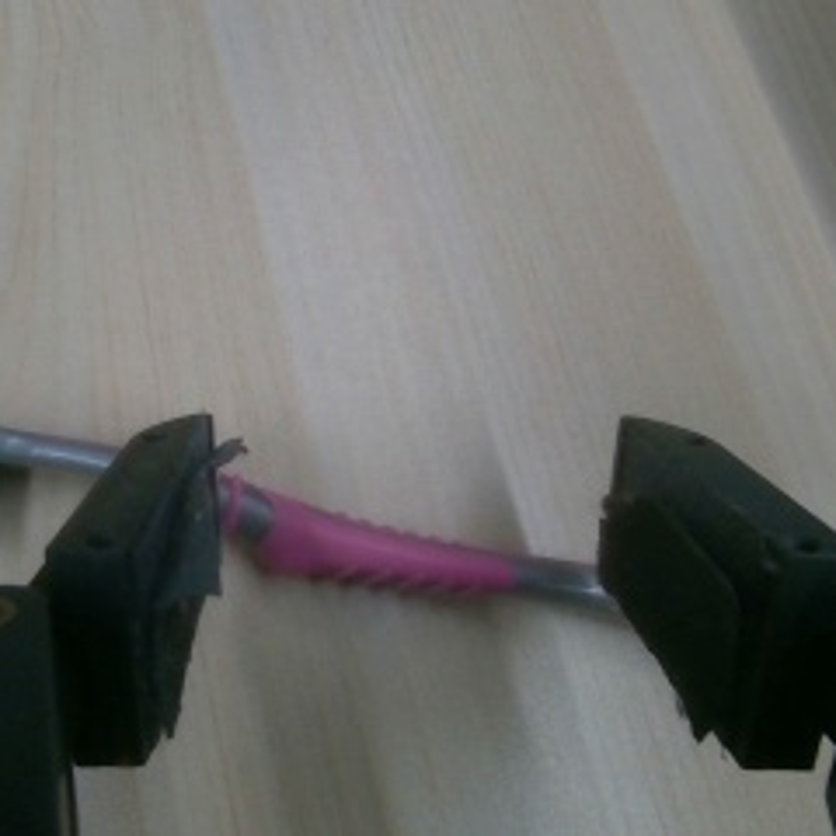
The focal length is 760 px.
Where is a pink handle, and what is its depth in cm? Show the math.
Location: (315, 545)
Edge pixels: (270, 530), (491, 592)
Span in pixels = sqrt((491 - 270)^2 + (592 - 530)^2) = 230 px
Physical span ≈ 3.6 cm
Distance = focal length * physical span / span in pixels = 760 * 3.6 / 230 = 11.9 cm
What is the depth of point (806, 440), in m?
0.14
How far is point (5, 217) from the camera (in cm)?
12.9
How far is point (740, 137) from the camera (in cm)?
15.4
